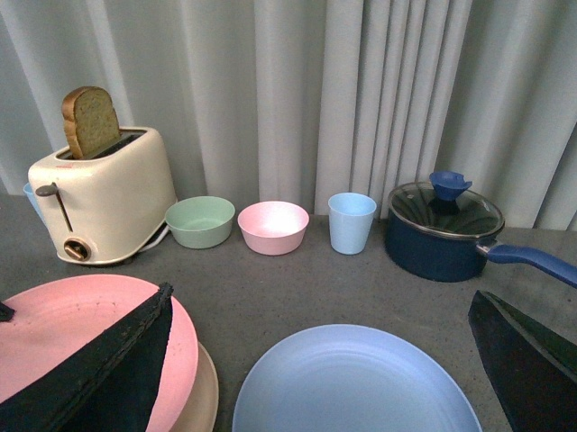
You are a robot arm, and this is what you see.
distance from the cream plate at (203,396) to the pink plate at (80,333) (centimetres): 17
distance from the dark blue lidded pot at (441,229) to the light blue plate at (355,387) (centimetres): 24
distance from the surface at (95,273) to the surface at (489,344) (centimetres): 57
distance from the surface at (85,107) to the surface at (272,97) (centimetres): 28
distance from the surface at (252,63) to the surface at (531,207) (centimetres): 56
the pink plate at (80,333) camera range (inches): 16
